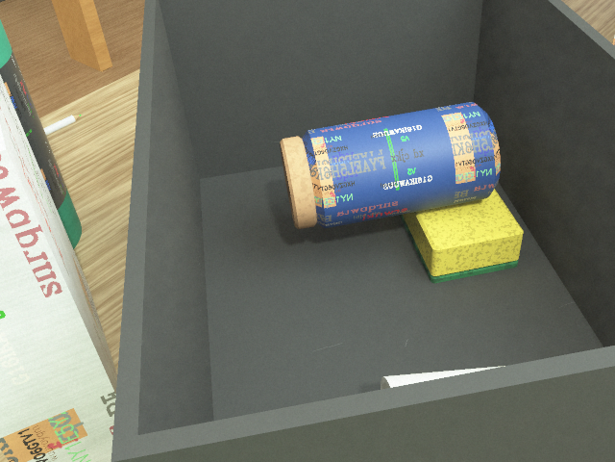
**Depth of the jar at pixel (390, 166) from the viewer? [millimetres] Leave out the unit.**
429

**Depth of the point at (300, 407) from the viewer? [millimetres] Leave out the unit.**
203

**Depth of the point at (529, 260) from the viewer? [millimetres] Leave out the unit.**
477

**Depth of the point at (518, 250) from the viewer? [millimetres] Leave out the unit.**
461

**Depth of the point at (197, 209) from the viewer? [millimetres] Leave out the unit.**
516

